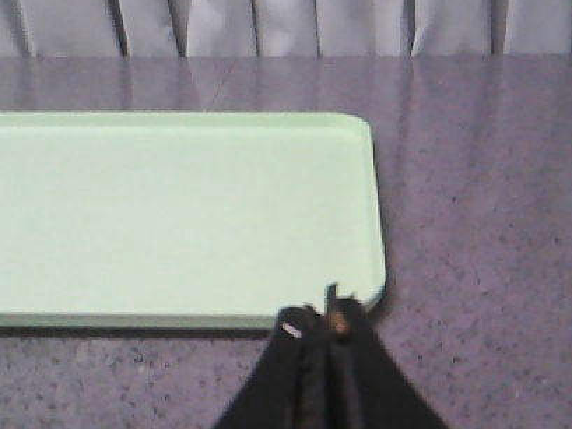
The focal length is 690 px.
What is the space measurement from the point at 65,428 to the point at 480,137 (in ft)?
1.21

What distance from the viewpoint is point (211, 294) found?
0.34m

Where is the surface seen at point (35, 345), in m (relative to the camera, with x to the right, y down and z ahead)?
(-0.110, 0.057, 0.314)

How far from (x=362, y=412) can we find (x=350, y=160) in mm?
409

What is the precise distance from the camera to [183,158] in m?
0.49

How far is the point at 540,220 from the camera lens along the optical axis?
398 millimetres

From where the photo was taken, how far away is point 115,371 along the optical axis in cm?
29.7

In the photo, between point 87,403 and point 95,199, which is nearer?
point 87,403

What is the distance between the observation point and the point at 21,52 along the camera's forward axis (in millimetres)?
789

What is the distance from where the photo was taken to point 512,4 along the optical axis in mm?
702

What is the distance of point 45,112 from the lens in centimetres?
60.2

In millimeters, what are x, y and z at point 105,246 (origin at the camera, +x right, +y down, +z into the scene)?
(-98, 17, 383)

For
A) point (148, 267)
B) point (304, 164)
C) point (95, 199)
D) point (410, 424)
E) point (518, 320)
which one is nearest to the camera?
point (410, 424)

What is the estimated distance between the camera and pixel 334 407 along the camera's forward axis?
0.289 ft

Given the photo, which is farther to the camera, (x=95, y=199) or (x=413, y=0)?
(x=413, y=0)

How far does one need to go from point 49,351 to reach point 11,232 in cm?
11.6

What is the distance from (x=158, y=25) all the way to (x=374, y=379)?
0.73 meters

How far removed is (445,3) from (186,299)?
0.50 meters

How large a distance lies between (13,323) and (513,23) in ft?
1.93

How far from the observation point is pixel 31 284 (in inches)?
13.87

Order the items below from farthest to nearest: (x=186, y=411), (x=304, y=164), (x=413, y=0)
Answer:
(x=413, y=0) > (x=304, y=164) > (x=186, y=411)

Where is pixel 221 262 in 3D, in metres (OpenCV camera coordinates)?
(-0.034, 0.025, 0.366)

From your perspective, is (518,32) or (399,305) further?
(518,32)
